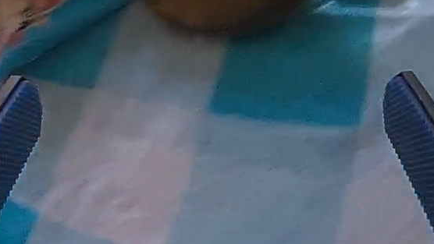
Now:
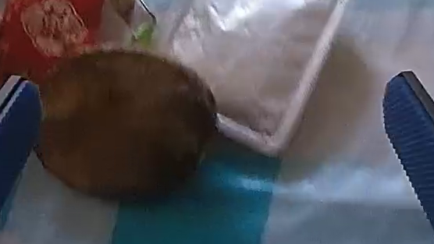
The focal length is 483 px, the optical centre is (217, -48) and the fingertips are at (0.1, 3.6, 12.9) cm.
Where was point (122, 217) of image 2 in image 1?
[231, 50]
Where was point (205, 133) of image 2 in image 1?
out of view
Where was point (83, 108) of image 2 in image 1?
out of view
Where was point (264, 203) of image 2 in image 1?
[368, 24]
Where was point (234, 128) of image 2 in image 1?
out of view
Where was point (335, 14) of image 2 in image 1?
out of view
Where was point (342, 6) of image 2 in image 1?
out of view
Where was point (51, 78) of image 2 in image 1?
out of view
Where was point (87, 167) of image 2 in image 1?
[203, 2]
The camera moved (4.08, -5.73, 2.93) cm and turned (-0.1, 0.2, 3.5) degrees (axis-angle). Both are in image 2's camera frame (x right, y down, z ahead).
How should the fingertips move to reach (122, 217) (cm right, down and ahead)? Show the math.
Same point in image 1: (231, 50)
Lens distortion: too large to triangulate
Depth by eye ≈ 15.2 cm
Right of the camera ≈ -3.4 cm
Down from the camera ≈ 9.5 cm
From the fingertips = (right, down, depth) − fingertips = (-3.4, 9.5, 15.2) − (0.1, 3.6, 12.9) = (-3.5, 5.9, 2.3) cm
Between the fingers? no
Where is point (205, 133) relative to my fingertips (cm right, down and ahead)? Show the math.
Same point in image 1: out of view, so can't triangulate
Depth by eye ≈ 13.6 cm
Right of the camera ≈ -0.4 cm
Down from the camera ≈ 5.4 cm
From the fingertips = (right, down, depth) − fingertips = (-0.4, 5.4, 13.6) − (0.1, 3.6, 12.9) = (-0.5, 1.8, 0.7) cm
Between the fingers? no
